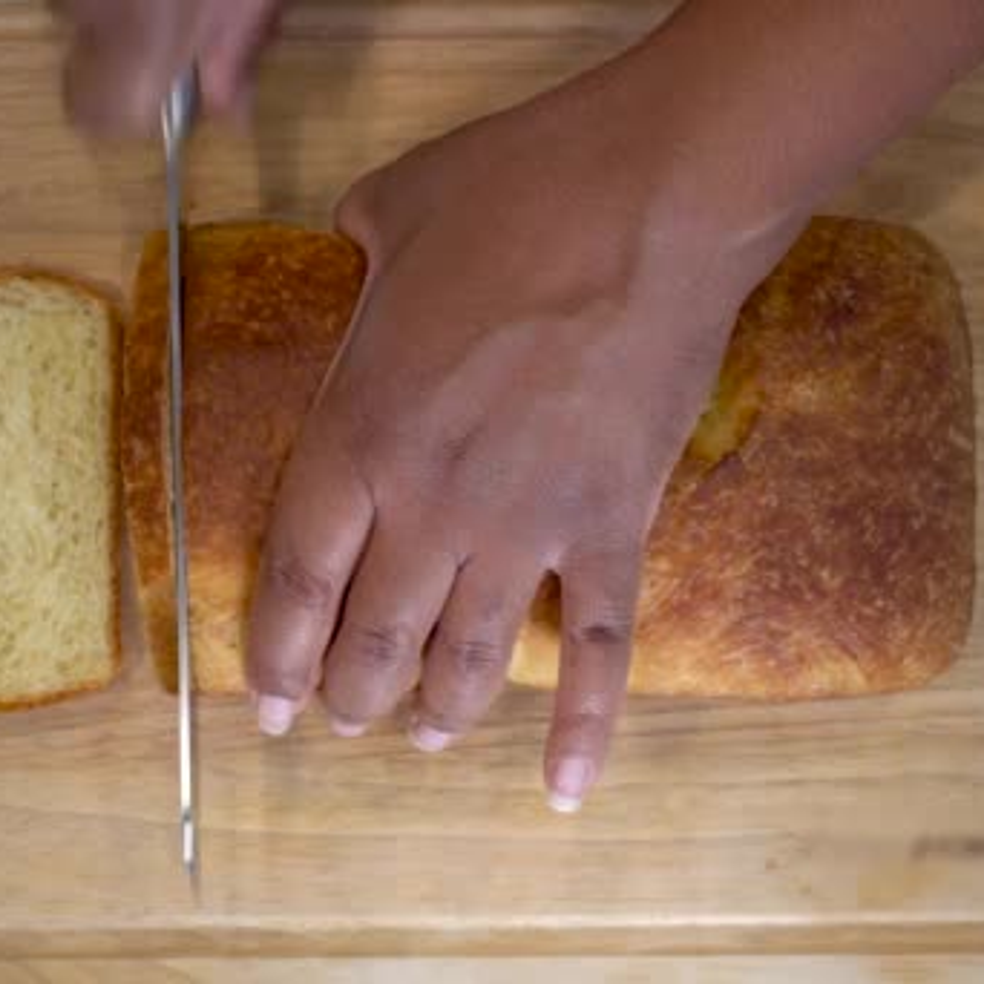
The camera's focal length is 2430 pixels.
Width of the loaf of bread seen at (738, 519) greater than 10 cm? Yes.
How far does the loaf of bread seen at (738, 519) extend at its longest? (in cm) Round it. 22 cm.
